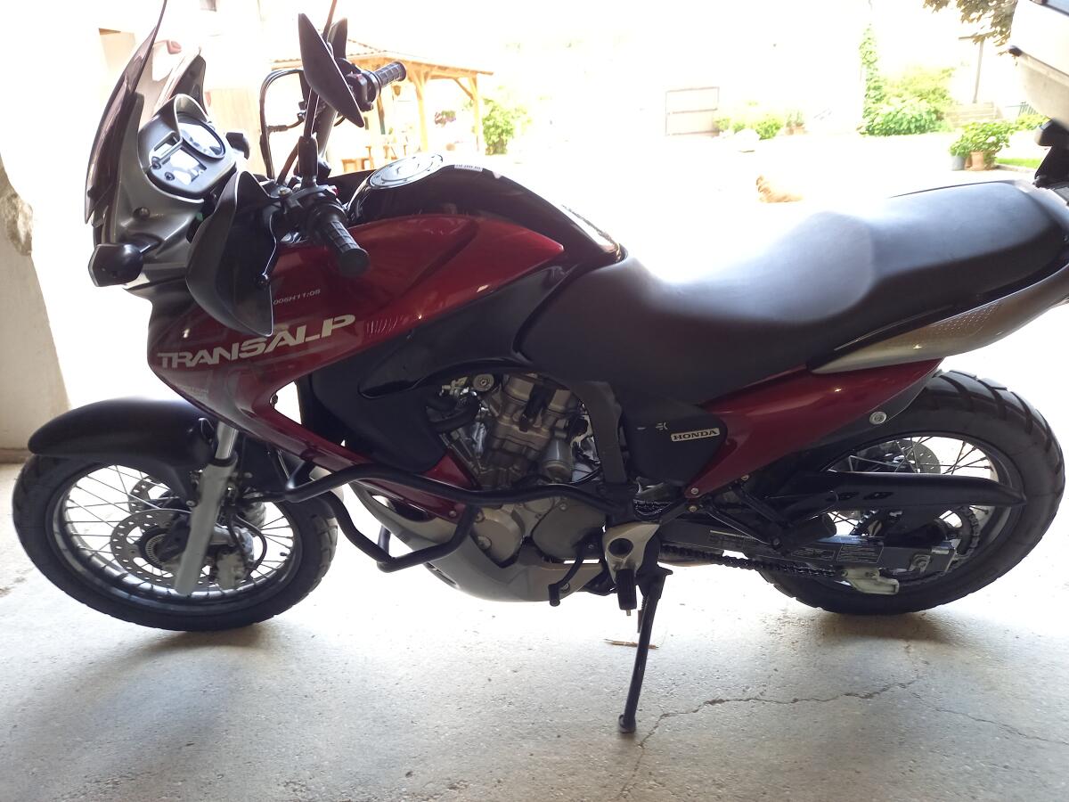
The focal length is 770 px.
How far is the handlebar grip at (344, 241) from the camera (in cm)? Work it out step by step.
Edges: (319, 209), (362, 275)
Actual size ≈ 9.5 cm
Apparent size = √((362 − 319)² + (275 − 209)²) = 79 px
Depth = focal length × actual size ÷ apparent size = 770 × 9.5 ÷ 79 = 92.6 cm
